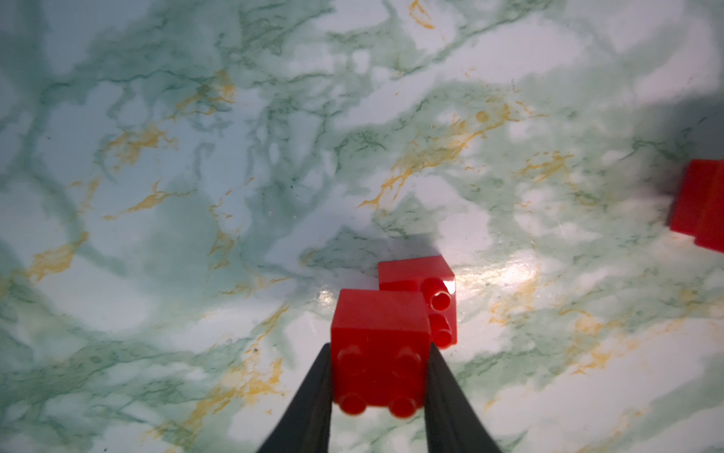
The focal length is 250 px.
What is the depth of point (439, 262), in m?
0.117
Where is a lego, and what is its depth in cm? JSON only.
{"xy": [380, 324], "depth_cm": 8.4}
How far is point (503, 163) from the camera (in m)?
0.114
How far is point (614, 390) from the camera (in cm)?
14.2
